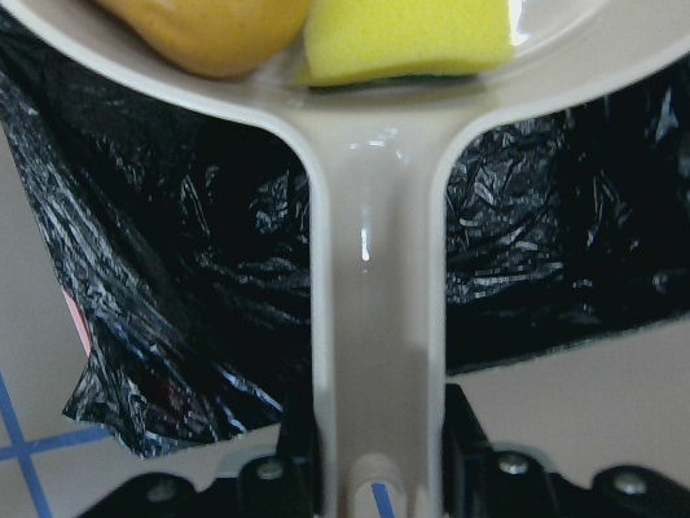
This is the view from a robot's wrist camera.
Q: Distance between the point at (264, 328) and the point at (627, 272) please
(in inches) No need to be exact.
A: Between the point at (264, 328) and the point at (627, 272), the distance is 7 inches.
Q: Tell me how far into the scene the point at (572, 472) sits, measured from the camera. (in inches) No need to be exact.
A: Relative to the camera, the point at (572, 472) sits at a depth of 16 inches.
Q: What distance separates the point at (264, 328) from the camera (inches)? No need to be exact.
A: The point at (264, 328) lies at roughly 12 inches from the camera.
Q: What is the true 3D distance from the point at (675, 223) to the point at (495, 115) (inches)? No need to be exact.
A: The segment joining the point at (675, 223) and the point at (495, 115) has a length of 8 inches.
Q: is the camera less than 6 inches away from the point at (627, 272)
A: No.
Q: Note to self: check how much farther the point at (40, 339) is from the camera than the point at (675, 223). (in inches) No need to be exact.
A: Compared with the point at (675, 223), the point at (40, 339) is farther from the lens by 4 inches.
